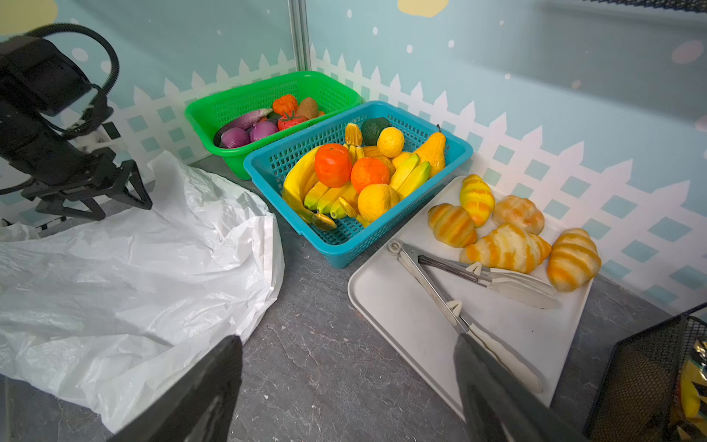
Please estimate how far the white tray at <401, 317> lies from point <119, 386>. (in m) -> 0.347
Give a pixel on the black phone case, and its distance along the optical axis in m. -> No black phone case in view
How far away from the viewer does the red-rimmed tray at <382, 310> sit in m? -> Not in the image
